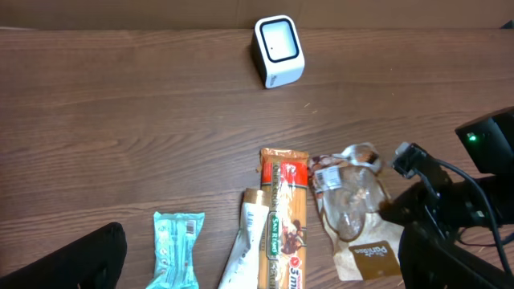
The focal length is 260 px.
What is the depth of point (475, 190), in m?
0.312
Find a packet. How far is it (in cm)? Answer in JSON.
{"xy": [350, 195], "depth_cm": 53.2}
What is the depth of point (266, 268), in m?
0.441
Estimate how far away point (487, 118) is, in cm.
28.5
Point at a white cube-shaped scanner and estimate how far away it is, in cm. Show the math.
Position in the image: (277, 54)
Edge pixels: (267, 17), (285, 84)
Apparent size = sqrt((285 - 267)**2 + (84 - 17)**2) = 69 px
Actual size ~ 14.0 cm
Depth = focal length * actual size / apparent size = 260 * 14.0 / 69 = 52.8 cm
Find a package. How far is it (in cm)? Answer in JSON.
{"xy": [283, 255], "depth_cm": 44.7}
